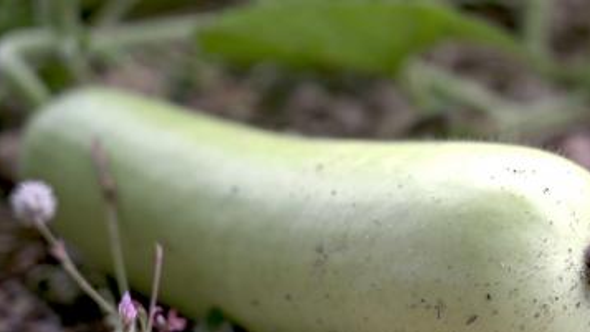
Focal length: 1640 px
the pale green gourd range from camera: 55 cm.
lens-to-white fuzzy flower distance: 61 cm.
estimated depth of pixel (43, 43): 78 cm.
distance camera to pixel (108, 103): 71 cm.
